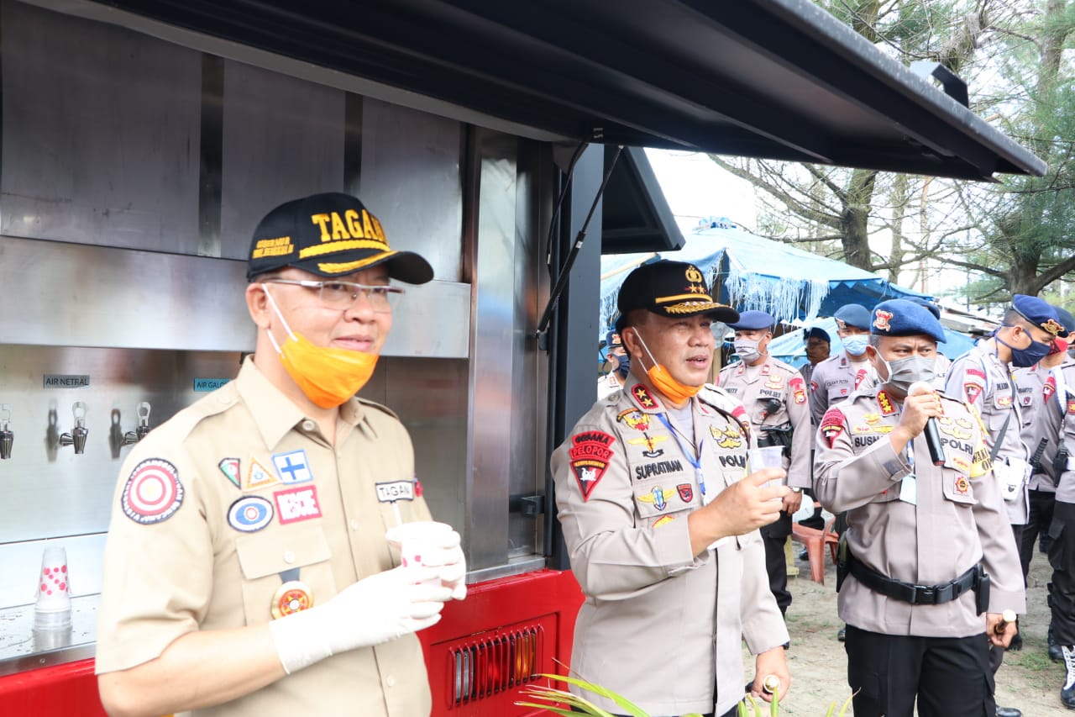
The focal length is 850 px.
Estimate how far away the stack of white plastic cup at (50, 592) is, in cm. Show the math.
Edges: (55, 545), (52, 630)
Actual span ≈ 24.2 cm
Apparent span = sqrt((55 - 52)^2 + (630 - 545)^2) = 85 px
Depth = focal length * actual span / apparent span = 850 * 24.2 / 85 = 242.0 cm
